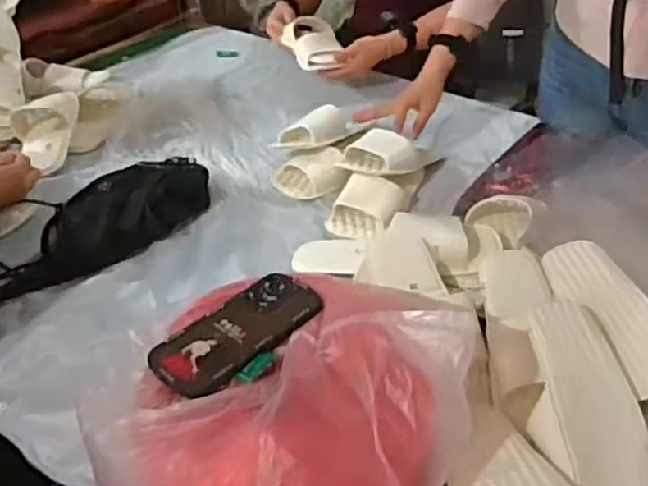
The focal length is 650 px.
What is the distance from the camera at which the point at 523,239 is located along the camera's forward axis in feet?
2.937

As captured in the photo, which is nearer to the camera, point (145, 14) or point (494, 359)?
point (494, 359)

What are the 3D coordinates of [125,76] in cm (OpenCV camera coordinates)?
(-42.3, -36.5, 146.1)

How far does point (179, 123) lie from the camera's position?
1.304 metres

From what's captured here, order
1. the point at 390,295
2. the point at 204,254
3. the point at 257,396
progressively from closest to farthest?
the point at 257,396
the point at 390,295
the point at 204,254

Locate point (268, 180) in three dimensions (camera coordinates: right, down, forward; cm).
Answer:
(-8.8, -10.7, 110.8)

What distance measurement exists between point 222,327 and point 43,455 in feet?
0.818

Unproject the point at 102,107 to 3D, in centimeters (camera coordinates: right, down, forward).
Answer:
(-40.8, -25.8, 126.7)

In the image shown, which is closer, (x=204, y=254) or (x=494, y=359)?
(x=494, y=359)

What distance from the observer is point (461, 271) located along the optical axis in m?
0.856

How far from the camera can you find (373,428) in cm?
54.5

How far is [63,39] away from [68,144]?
1.189 ft

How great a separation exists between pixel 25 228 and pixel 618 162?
99.6cm

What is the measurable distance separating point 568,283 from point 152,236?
587 millimetres

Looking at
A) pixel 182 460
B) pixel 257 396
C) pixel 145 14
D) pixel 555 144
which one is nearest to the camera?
pixel 182 460

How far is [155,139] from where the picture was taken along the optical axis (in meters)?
1.241

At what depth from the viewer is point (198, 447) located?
529 mm

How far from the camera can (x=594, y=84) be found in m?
1.142

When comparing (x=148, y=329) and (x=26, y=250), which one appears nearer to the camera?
(x=148, y=329)

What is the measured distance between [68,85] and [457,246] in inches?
36.77

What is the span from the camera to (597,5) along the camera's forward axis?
105.1cm

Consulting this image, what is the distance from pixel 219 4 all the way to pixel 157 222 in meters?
2.020

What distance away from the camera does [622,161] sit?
3.657 ft
